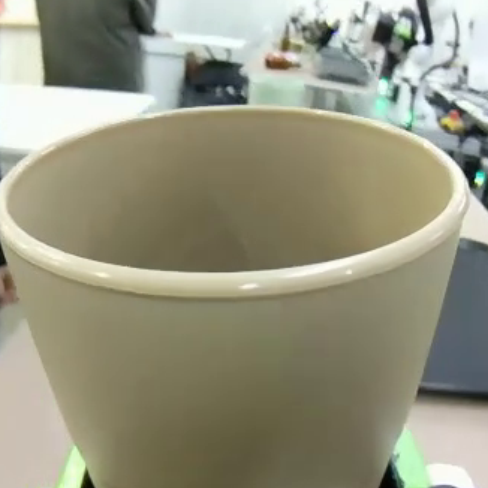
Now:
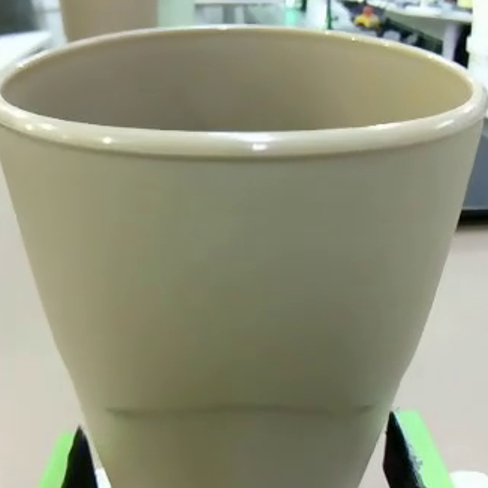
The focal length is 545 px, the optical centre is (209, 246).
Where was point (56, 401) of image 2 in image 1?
out of view
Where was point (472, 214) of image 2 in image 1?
[487, 395]
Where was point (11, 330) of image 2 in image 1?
hidden
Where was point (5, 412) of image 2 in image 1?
out of view
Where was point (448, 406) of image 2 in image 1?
out of view
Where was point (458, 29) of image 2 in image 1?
out of view
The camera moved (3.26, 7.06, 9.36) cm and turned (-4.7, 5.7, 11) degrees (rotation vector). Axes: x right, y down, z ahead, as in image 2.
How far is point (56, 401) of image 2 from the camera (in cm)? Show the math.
In image 1: out of view, so can't triangulate
Estimated depth ≈ 23.1 cm
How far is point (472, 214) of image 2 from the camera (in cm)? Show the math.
In image 1: (487, 395)
Lens distortion: too large to triangulate
Estimated depth ≈ 36.2 cm
